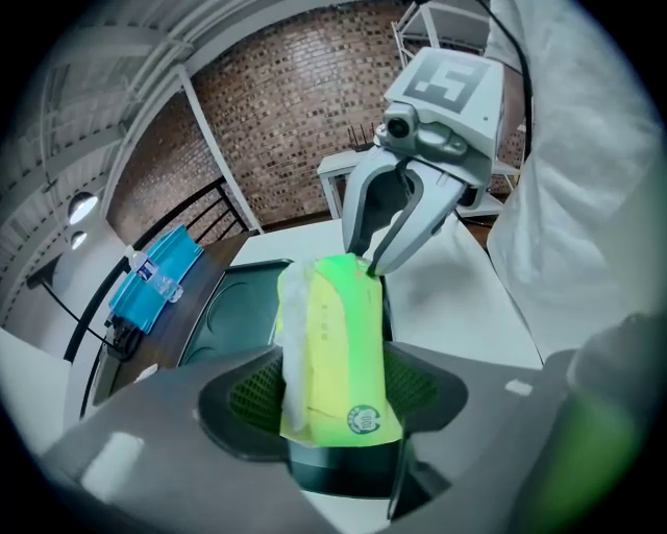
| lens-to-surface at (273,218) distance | 219.9 cm |
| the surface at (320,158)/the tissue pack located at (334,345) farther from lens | the surface at (320,158) |
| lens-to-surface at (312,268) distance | 11.3 cm |
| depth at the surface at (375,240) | 32.5 cm |
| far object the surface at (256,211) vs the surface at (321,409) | the surface at (256,211) |
